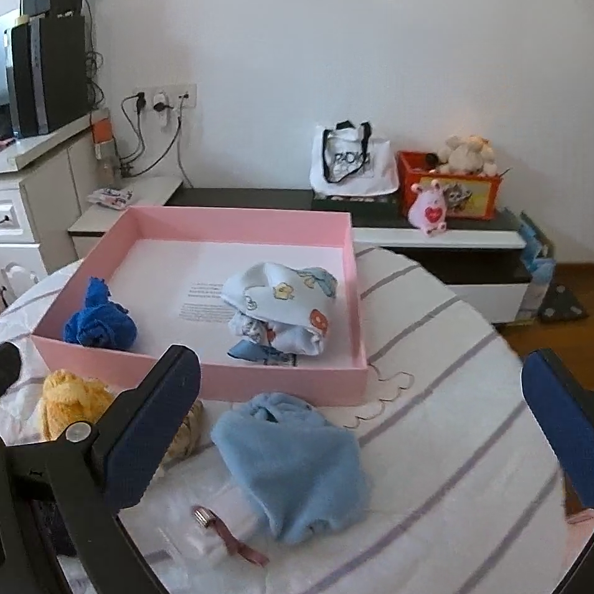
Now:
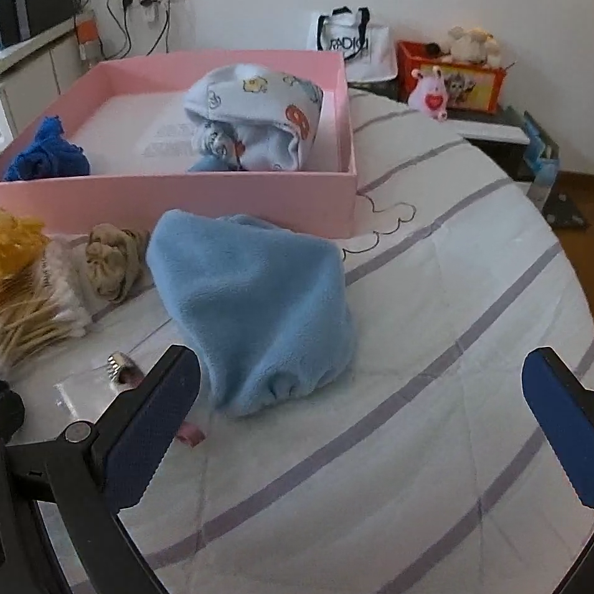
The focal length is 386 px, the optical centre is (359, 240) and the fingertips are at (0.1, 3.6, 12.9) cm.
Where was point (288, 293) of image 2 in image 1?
[321, 468]
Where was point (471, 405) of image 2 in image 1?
[450, 531]
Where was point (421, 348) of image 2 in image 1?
[415, 494]
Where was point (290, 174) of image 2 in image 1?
[314, 366]
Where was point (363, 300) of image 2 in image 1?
[372, 459]
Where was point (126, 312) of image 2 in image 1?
[192, 465]
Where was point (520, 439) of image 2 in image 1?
[486, 552]
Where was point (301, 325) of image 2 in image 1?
[330, 489]
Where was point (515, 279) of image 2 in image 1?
[488, 436]
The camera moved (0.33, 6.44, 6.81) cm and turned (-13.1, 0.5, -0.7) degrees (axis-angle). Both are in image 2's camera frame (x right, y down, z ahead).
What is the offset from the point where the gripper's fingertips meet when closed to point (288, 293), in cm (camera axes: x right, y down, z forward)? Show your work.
Match in image 1: (321, 468)
Lens distortion: too large to triangulate
Depth by eye ≈ 14.9 cm
Right of the camera = (x - centre x) × depth / focal length = (288 - 359) × 14.9 / 386 = -2.7 cm
Down from the camera = (y - centre y) × depth / focal length = (293 - 240) × 14.9 / 386 = 2.0 cm
Offset = (right, down, depth) - fingertips = (-2.7, 2.0, 14.9) - (0.1, 3.6, 12.9) = (-2.8, -1.6, 2.0) cm
Between the fingers? no
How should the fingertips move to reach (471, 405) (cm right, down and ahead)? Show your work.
Match in image 1: (450, 531)
Lens distortion: too large to triangulate
Depth by eye ≈ 16.0 cm
Right of the camera ≈ 5.1 cm
Down from the camera ≈ 7.5 cm
Offset = (right, down, depth) - fingertips = (5.1, 7.5, 16.0) - (0.1, 3.6, 12.9) = (5.0, 3.9, 3.1) cm
Between the fingers? no
